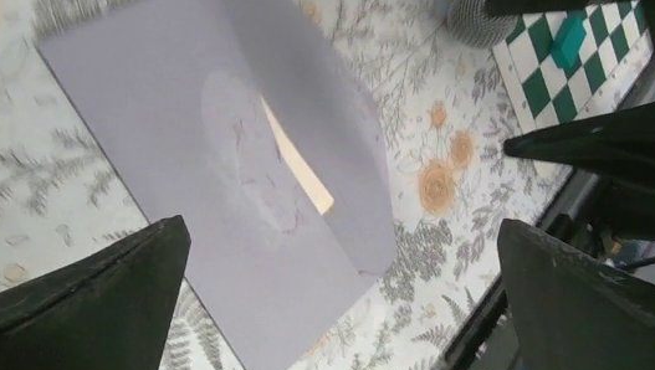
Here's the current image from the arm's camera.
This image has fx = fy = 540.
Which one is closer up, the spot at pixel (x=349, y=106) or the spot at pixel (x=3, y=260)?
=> The spot at pixel (x=3, y=260), I think.
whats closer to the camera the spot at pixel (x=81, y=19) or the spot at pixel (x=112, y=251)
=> Going with the spot at pixel (x=112, y=251).
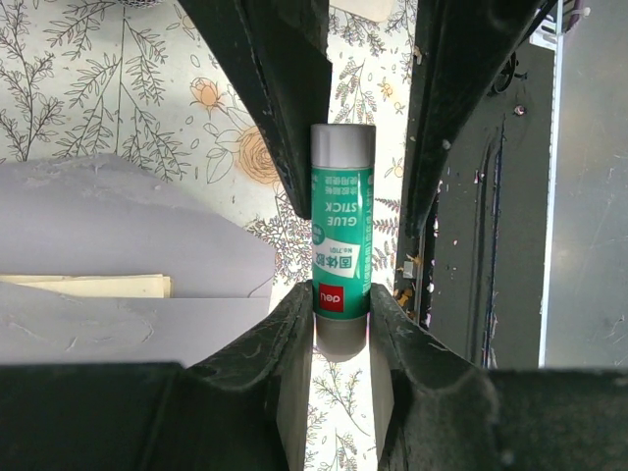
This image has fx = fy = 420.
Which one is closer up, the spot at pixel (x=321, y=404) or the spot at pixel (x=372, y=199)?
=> The spot at pixel (x=372, y=199), I think.
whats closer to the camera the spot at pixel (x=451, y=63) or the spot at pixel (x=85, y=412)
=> Going with the spot at pixel (x=85, y=412).
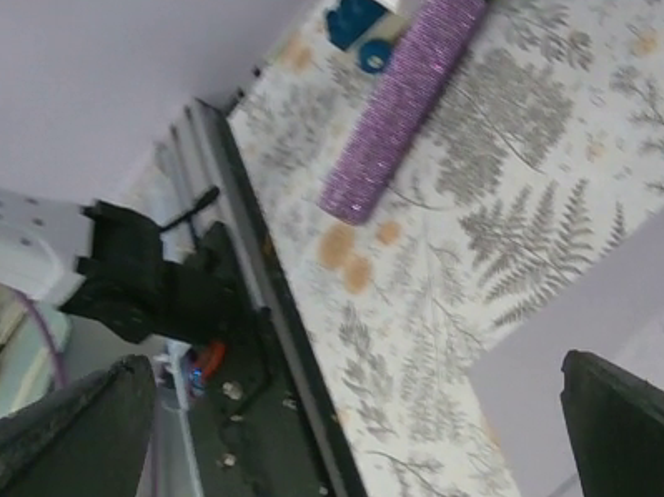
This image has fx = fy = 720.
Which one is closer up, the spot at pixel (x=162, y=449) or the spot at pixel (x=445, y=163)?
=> The spot at pixel (x=445, y=163), I think.
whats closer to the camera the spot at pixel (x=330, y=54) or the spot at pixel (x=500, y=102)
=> Going with the spot at pixel (x=500, y=102).
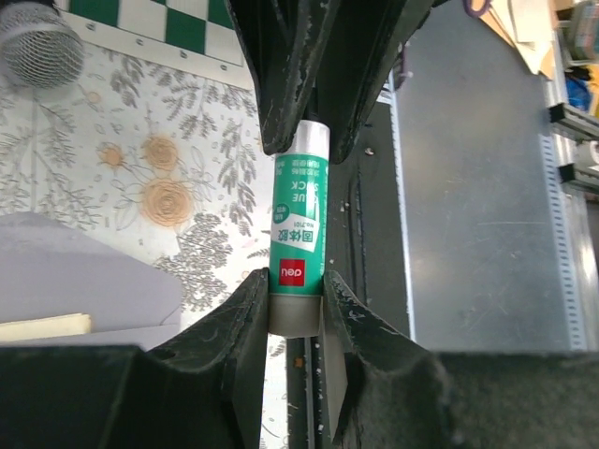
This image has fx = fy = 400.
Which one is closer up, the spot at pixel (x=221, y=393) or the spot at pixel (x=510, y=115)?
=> The spot at pixel (x=221, y=393), I think.
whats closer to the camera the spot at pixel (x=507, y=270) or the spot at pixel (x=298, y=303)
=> Going with the spot at pixel (x=298, y=303).
